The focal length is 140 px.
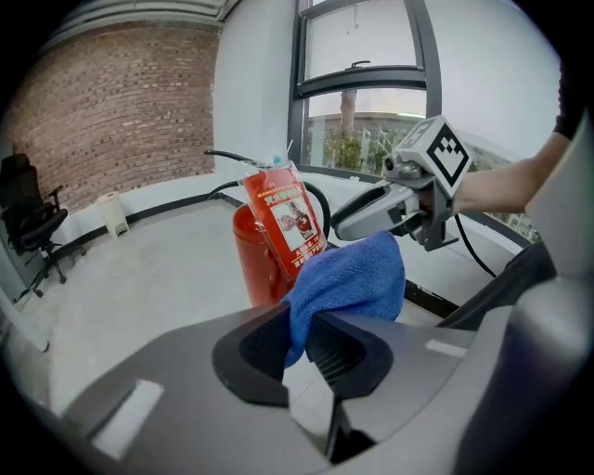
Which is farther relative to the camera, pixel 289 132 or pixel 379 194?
pixel 289 132

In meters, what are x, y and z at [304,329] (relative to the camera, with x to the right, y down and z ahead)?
(0.007, 0.069, 0.090)

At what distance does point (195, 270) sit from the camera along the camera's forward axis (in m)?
0.600

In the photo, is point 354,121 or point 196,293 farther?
point 354,121

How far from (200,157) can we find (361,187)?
1.839m

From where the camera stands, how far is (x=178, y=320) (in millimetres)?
372

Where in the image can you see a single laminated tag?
(283, 218)

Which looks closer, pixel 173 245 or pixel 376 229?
pixel 376 229

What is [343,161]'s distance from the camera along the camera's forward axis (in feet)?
2.864

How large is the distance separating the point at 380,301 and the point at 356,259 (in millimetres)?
40

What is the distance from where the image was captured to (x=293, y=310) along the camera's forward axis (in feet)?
0.309

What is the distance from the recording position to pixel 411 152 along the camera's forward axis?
0.399 ft

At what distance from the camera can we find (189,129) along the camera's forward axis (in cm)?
116.2

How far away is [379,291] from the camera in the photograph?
89mm

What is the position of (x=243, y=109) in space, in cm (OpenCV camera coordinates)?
(-40.7, -99.2, 84.2)

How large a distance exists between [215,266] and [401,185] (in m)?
0.760

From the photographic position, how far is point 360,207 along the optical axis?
0.647ft

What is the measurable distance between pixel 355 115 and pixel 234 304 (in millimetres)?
1216
